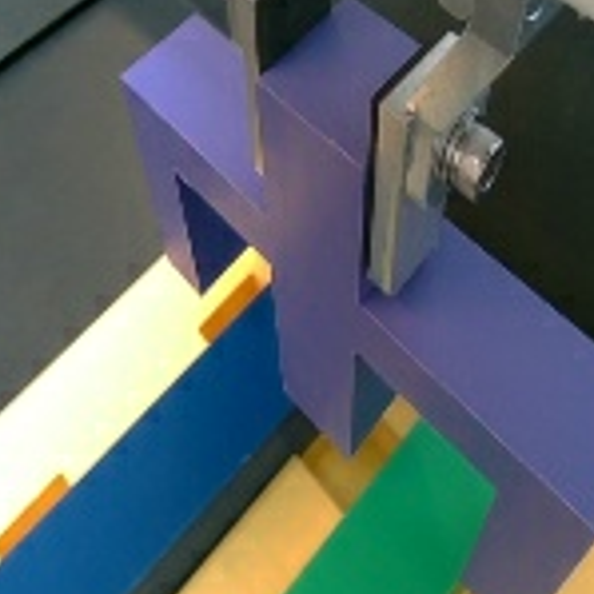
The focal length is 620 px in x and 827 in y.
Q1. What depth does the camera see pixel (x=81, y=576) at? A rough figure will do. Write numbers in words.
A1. eight inches

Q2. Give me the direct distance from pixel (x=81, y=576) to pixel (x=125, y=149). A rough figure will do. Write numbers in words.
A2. ten inches

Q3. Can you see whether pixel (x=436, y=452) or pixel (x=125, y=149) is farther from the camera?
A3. pixel (x=125, y=149)

